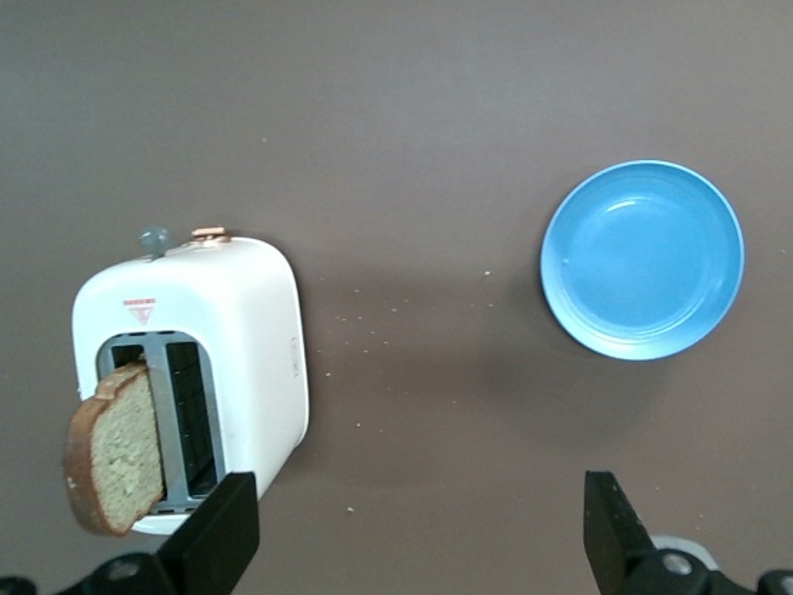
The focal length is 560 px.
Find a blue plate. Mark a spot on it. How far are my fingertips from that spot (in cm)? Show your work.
Where the fingertips would meet: pixel (423, 482), depth: about 16.4 cm
Blue plate: pixel (642, 259), depth: about 56.0 cm
Ahead = object depth - fingertip depth = 56.0 - 16.4 = 39.6 cm
Right of the fingertips: about 19.7 cm
Down from the fingertips: about -7.6 cm
Distance = sqrt(ahead^2 + right^2 + down^2) = sqrt(39.6^2 + 19.7^2 + (-7.6)^2) = 44.9 cm
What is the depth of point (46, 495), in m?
0.610
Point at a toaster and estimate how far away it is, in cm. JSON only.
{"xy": [212, 353], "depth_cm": 41.2}
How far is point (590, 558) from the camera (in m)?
0.142
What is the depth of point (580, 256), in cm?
55.9
